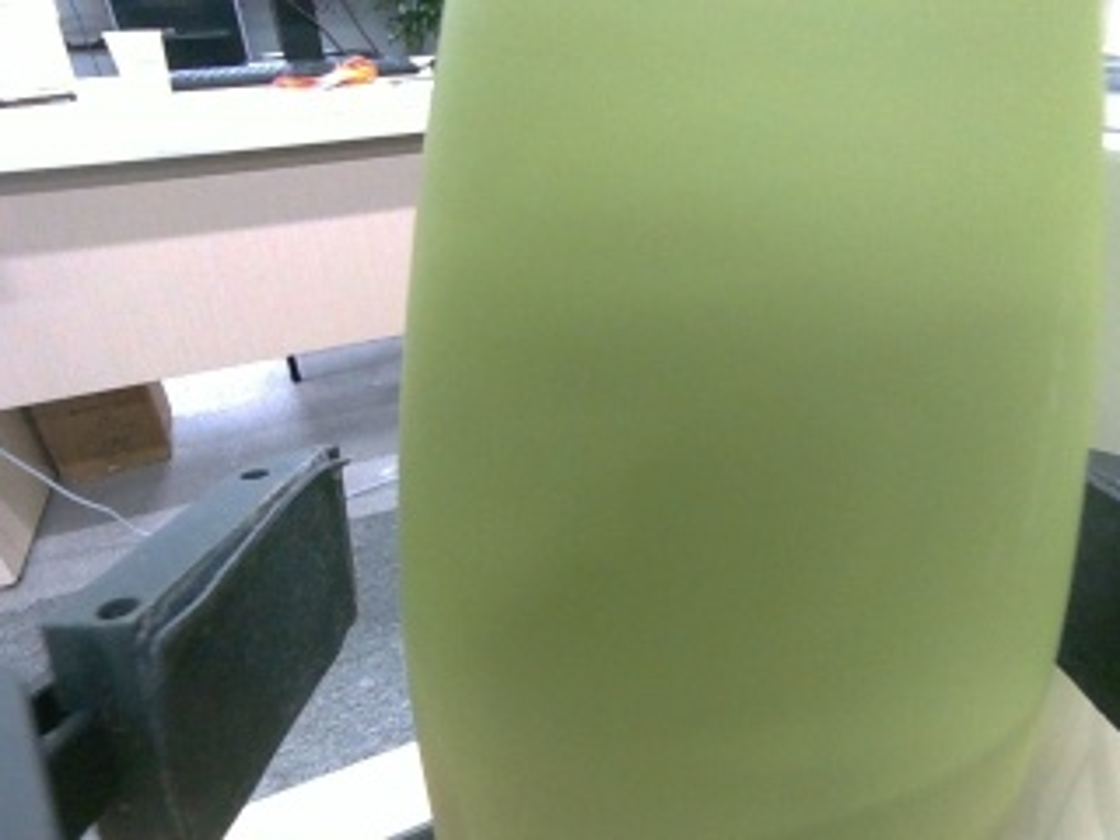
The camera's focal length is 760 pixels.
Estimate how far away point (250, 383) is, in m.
1.940
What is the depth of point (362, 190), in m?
1.261
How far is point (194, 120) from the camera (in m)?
1.100
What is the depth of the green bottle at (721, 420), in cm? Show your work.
Real size ≈ 5.7 cm
Edges: (404, 420), (1090, 420)
Apparent size = 1090 - 404 = 686 px
Depth = focal length · real size / apparent size = 760 · 5.7 / 686 = 6.3 cm
